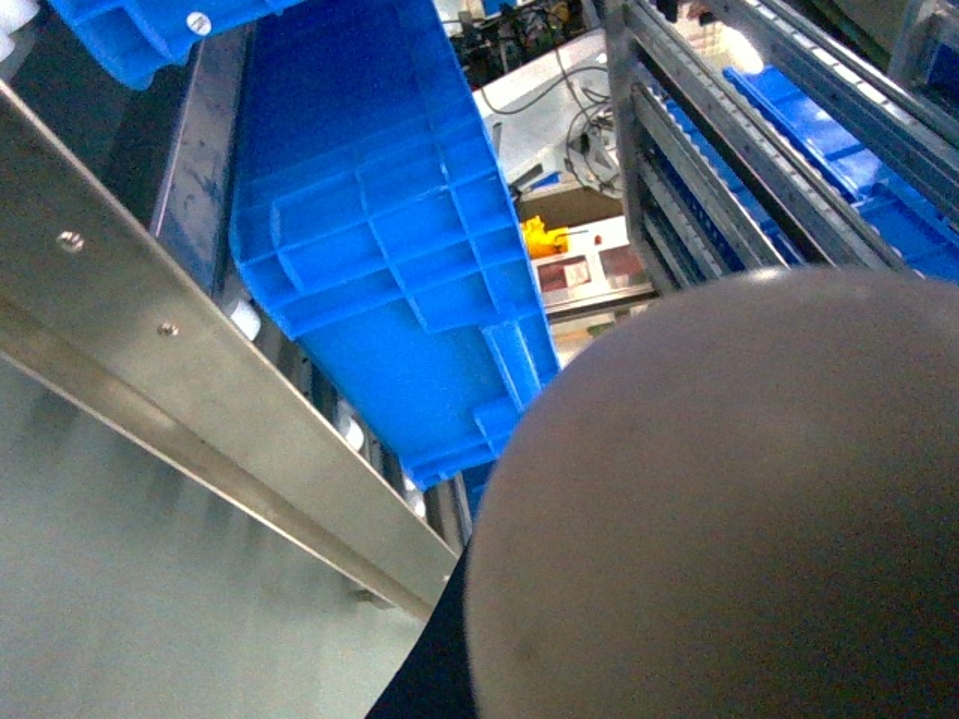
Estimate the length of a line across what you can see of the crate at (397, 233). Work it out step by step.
Physical size: about 15.5 cm
Edge pixels: (250, 288), (508, 193)
Size in pixels = sqrt((508 - 250)^2 + (288 - 193)^2) = 275 px
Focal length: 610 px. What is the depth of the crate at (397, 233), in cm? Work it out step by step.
Depth = focal length * physical size / size in pixels = 610 * 15.5 / 275 = 34.4 cm
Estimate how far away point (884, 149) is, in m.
0.548
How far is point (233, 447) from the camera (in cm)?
35.6
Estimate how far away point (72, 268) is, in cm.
24.7
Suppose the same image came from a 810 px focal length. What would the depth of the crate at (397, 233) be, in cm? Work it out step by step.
Depth = focal length * physical size / size in pixels = 810 * 15.5 / 275 = 45.7 cm
